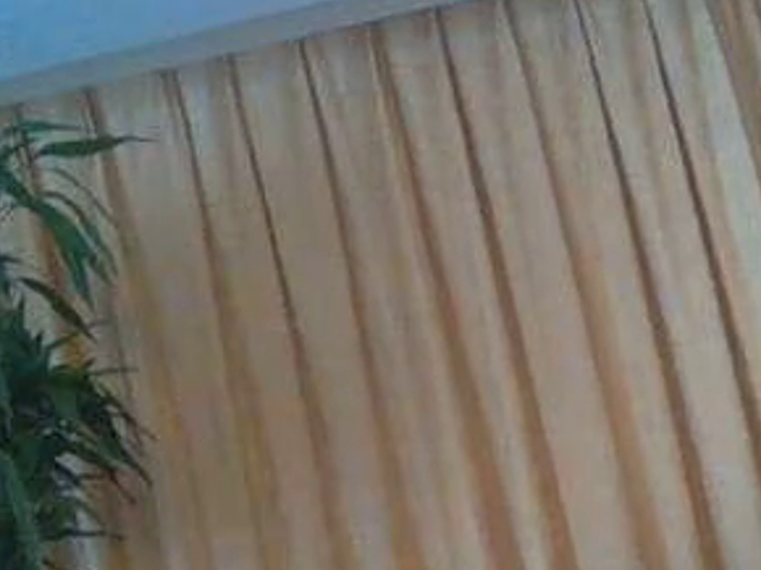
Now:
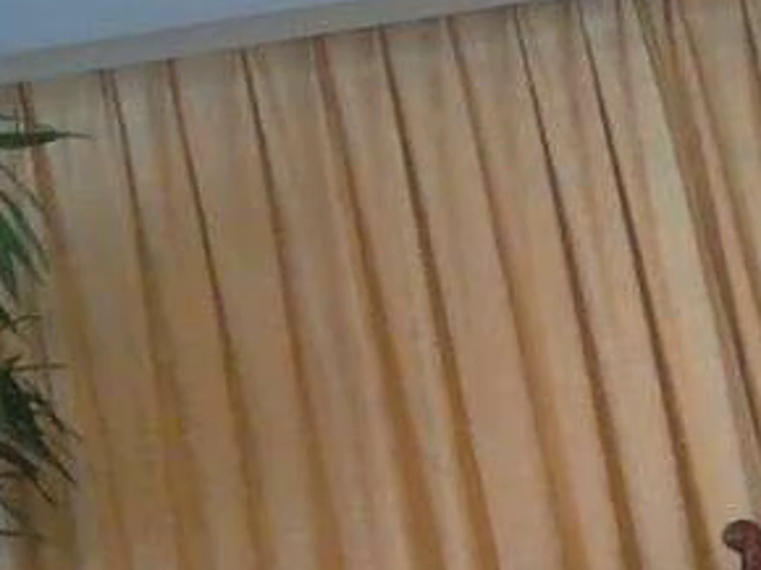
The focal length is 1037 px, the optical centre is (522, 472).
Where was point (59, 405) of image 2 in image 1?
[134, 406]
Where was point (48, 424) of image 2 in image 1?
[123, 425]
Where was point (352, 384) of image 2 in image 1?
[421, 372]
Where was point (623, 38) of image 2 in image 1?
[684, 3]
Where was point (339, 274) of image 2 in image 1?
[404, 262]
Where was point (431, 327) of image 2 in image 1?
[497, 311]
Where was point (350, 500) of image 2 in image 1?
[422, 488]
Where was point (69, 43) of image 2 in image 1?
[131, 46]
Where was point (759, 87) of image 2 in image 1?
out of view
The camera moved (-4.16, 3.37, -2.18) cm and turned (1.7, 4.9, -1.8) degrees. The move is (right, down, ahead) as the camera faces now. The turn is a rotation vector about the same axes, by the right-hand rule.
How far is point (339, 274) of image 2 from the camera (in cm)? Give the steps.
Match in image 1: (404, 262)
Lens distortion: small
Without the rotation = (404, 262) rotated by (-1.7, -4.9, 1.8) degrees = (320, 286)
Disparity in x = 320 - 339 = -19 px
Pixels from centre = 320 - 522 = -202 px
Depth = (focal length * move right - pixels from centre * move ahead) / disparity = (1037 * (-4.16) - (-202) * (-2.18)) / (-19) = (-4313.92 - 440.36) / (-19) = -4754.28 / (-19) = 250.2 cm
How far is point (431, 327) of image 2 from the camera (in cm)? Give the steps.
Match in image 1: (497, 311)
Lens distortion: small
Without the rotation = (497, 311) rotated by (-1.7, -4.9, 1.8) degrees = (413, 339)
Disparity in x = 413 - 431 = -18 px
Pixels from centre = 413 - 522 = -109 px
Depth = (focal length * move right - pixels from centre * move ahead) / disparity = (1037 * (-4.16) - (-109) * (-2.18)) / (-18) = (-4313.92 - 237.62) / (-18) = -4551.54 / (-18) = 252.9 cm
